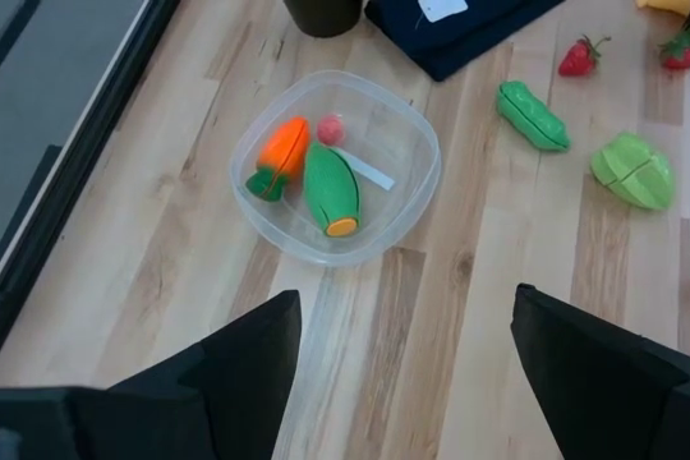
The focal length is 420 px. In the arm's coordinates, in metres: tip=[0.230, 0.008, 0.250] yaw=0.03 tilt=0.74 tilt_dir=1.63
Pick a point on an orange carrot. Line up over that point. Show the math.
Orange carrot: pixel (279, 153)
Spot straight below the gripper: (385, 373)
Offset right in the picture ≈ -0.096 m
Offset up in the picture ≈ 0.190 m
Picture right, in the arm's axes = (cos(yaw), sin(yaw)) = (cos(0.03), sin(0.03)) = (1.000, 0.030)
Picture up, in the arm's axes = (-sin(yaw), cos(yaw)) = (-0.030, 1.000)
Move = offset right · picture right + offset up · picture up = -0.096 · (1.000, 0.030) + 0.190 · (-0.030, 1.000) = (-0.102, 0.187) m
Target = tip + move = (0.230, 0.008) + (-0.102, 0.187) = (0.128, 0.195) m
Length of the move = √((-0.102)² + 0.187²) = 0.213 m
Already lined up (within 0.02 m)? 0.213 ≥ 0.02, so no
